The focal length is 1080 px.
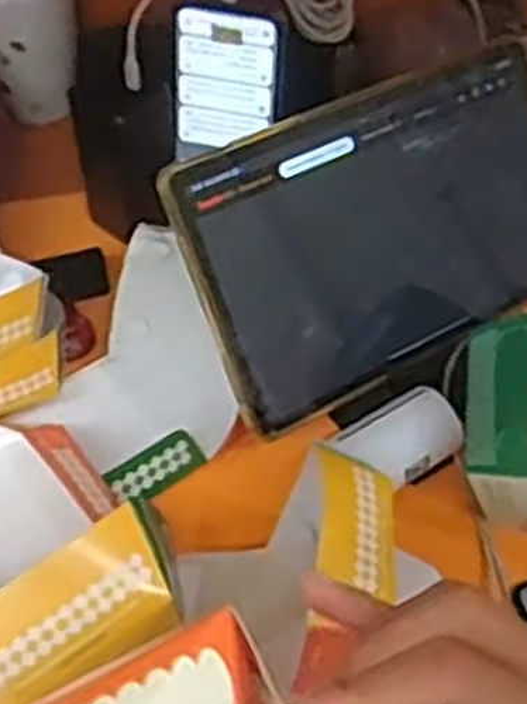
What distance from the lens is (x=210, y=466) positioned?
0.69m

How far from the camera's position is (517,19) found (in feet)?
3.12

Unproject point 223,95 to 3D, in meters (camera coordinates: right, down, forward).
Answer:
(-0.028, -0.185, 0.768)

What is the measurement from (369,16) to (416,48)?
0.240 ft

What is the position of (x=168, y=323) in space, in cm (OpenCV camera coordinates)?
(-6.3, -2.0, 73.6)

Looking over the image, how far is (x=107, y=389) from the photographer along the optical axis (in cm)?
72.8

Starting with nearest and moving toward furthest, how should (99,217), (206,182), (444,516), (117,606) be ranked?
(117,606) < (206,182) < (444,516) < (99,217)

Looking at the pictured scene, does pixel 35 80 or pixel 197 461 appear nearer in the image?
pixel 197 461

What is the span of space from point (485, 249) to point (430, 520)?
0.18m

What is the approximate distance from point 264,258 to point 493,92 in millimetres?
183

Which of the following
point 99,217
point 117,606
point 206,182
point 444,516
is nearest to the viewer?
point 117,606

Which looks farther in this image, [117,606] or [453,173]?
[453,173]

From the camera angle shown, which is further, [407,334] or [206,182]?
[407,334]

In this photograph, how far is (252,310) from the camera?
2.066 feet

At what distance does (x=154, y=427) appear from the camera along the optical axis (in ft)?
2.32

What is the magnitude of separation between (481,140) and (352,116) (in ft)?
0.32

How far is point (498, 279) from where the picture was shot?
0.71 meters

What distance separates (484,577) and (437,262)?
0.649 feet

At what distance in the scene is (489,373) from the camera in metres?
0.61

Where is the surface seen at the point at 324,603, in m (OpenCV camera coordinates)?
(0.016, 0.065, 0.285)

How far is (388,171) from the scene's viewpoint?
2.150 feet

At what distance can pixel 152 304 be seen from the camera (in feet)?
2.42

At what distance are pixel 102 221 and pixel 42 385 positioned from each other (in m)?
0.20
